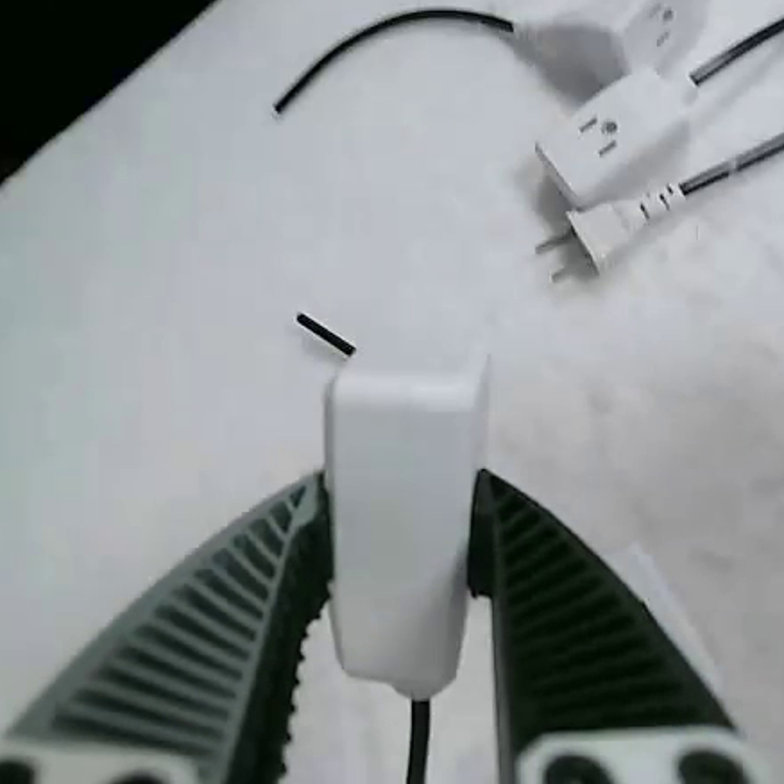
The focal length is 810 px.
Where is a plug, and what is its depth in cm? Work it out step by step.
Position in the image: (600, 156)
Edges: (559, 186), (692, 86)
Span in the image = sqrt((692 - 559)^2 + (186 - 86)^2) = 166 px
Physical span: about 5.3 cm
Distance = focal length * physical span / span in the image = 810 * 5.3 / 166 = 25.9 cm
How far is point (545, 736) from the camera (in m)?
0.077
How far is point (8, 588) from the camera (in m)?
0.305
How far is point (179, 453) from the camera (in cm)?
29.4
